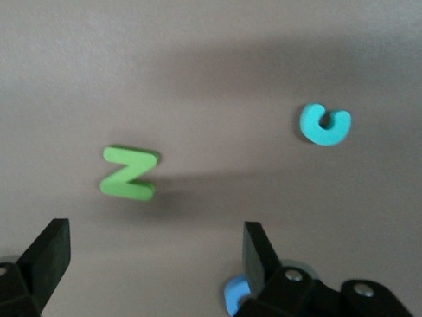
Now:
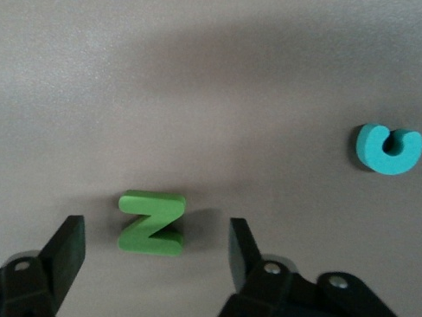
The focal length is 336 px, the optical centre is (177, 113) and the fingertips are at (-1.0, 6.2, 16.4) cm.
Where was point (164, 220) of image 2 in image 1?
[140, 169]
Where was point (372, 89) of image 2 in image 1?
[315, 75]
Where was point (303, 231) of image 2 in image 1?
[254, 189]
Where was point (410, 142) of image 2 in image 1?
[341, 119]
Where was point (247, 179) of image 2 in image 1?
[211, 143]
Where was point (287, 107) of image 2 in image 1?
[247, 90]
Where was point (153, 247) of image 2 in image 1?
[129, 190]
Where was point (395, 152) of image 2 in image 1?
[329, 127]
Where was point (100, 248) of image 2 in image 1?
[86, 191]
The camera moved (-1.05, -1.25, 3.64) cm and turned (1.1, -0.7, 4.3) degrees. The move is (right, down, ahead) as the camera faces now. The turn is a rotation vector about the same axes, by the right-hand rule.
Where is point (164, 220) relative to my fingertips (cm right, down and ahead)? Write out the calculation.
In image 1: (140, 169)
Lens distortion: small
With the camera's turn undone = (140, 169) rotated by (-1.1, 0.7, -4.3) degrees = (149, 178)
Shift in y = 178 - 220 = -42 px
Pixels from centre = 178 - 113 = 65 px
Depth = (focal length * move down - pixels from centre * move ahead) / shift = (336 * (-1.25) - 65 * 3.64) / (-42) = (-420 - 236.6) / (-42) = -656.6 / (-42) = 15.6 cm
Right of the camera = (x - centre x) * depth / focal length = (164 - 177) * 15.6 / 336 = -0.6 cm
Down from the camera = (y - centre y) * depth / focal length = (220 - 113) * 15.6 / 336 = 5.0 cm
From the fingertips = (right, down, depth) - fingertips = (-0.6, 5.0, 15.6) - (-1.0, 6.2, 16.4) = (0.4, -1.2, -0.8) cm
Between the fingers? maybe
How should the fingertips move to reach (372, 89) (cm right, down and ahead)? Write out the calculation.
In image 1: (315, 75)
Lens distortion: small
With the camera's turn undone = (315, 75) rotated by (-1.1, 0.7, -4.3) degrees = (316, 71)
Shift in x = 316 - 372 = -56 px
Pixels from centre = 316 - 177 = 139 px
Depth = (focal length * move right - pixels from centre * move ahead) / shift = (336 * (-1.05) - 139 * 3.64) / (-56) = (-352.8 - 505.96) / (-56) = -858.76 / (-56) = 15.3 cm
Right of the camera = (x - centre x) * depth / focal length = (372 - 177) * 15.3 / 336 = 8.9 cm
Down from the camera = (y - centre y) * depth / focal length = (89 - 113) * 15.3 / 336 = -1.1 cm
From the fingertips = (right, down, depth) - fingertips = (8.9, -1.1, 15.3) - (-1.0, 6.2, 16.4) = (9.9, -7.3, -1.1) cm
Between the fingers? no
